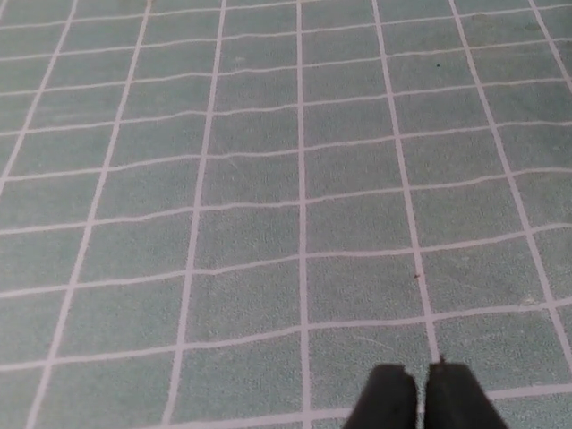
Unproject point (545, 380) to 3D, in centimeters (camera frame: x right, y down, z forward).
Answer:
(9.0, 5.8, 27.3)

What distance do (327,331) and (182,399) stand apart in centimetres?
5.7

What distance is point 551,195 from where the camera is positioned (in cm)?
34.4

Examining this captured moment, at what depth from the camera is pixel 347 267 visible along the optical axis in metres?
0.330

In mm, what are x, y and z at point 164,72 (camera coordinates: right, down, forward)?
(-67, -79, 470)

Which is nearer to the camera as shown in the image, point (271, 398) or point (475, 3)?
point (271, 398)

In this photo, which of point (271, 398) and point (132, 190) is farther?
point (132, 190)

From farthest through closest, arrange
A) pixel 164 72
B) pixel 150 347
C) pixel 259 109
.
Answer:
1. pixel 164 72
2. pixel 259 109
3. pixel 150 347

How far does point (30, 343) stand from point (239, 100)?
0.572 feet

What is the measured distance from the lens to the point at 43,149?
42.5cm

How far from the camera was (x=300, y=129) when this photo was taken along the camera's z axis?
0.411 metres

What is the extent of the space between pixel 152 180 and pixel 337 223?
0.316 ft

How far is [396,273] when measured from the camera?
32.3 cm

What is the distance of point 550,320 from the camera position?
29.2 centimetres

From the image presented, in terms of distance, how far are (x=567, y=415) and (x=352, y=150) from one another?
17.5 cm

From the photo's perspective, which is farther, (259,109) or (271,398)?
(259,109)

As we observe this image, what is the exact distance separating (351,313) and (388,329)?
0.056 feet

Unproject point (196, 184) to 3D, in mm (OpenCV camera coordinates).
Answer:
(-41, -14, 387)

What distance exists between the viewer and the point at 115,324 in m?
0.325

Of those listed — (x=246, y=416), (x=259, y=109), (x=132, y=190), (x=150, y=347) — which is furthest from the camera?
(x=259, y=109)

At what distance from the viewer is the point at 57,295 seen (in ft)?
1.120

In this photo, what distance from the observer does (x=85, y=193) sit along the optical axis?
1.289 feet

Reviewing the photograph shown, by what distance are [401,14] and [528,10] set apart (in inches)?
3.05
